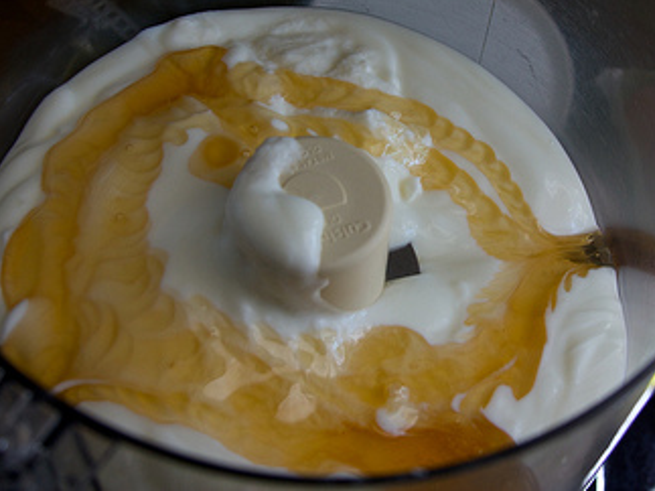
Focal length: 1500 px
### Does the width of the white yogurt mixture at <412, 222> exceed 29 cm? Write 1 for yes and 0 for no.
0

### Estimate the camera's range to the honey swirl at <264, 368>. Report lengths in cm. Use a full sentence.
The range from the camera to the honey swirl at <264, 368> is 38.3 cm.

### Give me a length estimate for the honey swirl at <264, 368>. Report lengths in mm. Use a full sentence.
The longest visible dimension of the honey swirl at <264, 368> is 138 mm.

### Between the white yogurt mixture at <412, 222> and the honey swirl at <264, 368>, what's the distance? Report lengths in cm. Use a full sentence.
Measured point to point, the white yogurt mixture at <412, 222> and the honey swirl at <264, 368> are 6.4 cm apart.

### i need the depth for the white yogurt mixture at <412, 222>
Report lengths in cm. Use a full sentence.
The z-distance from the camera to the white yogurt mixture at <412, 222> is 42.0 cm.

